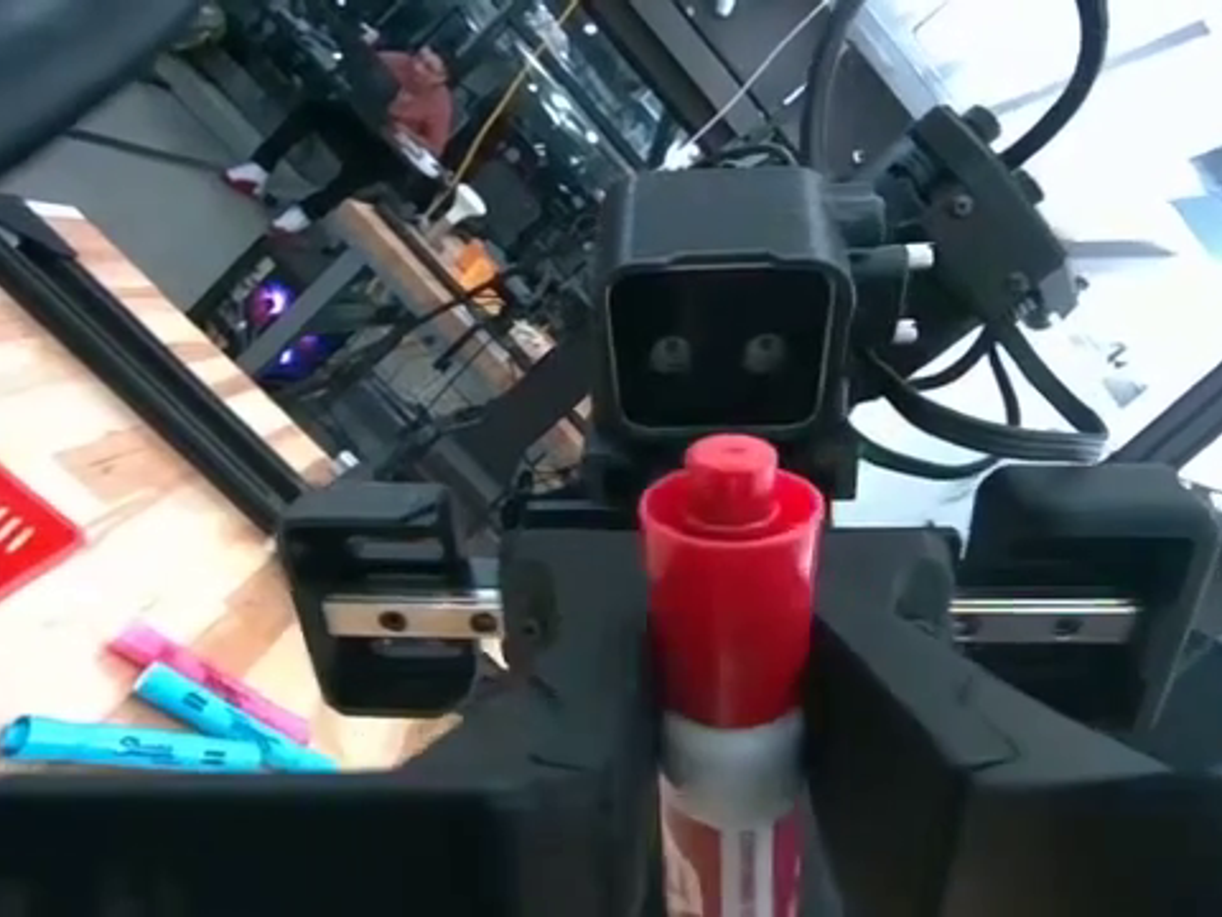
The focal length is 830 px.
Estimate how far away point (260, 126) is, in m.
4.066
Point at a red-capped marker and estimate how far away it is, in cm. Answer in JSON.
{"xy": [734, 510], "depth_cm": 7.9}
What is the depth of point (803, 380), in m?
0.167
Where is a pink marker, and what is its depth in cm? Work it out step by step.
Pixel: (146, 648)
Edge pixels: (123, 635), (309, 728)
Size in the image = sqrt((309 - 123)**2 + (728 - 635)**2) = 208 px
Physical size ~ 11.6 cm
Distance = focal length * physical size / size in the image = 830 * 11.6 / 208 = 46.3 cm
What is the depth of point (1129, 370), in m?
3.917
